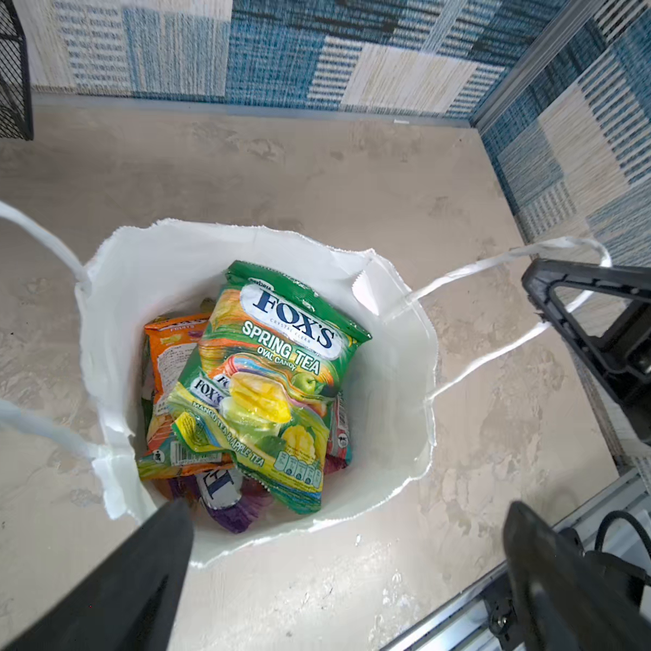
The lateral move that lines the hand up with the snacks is 0.053 metres left.
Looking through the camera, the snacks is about 0.286 metres away.
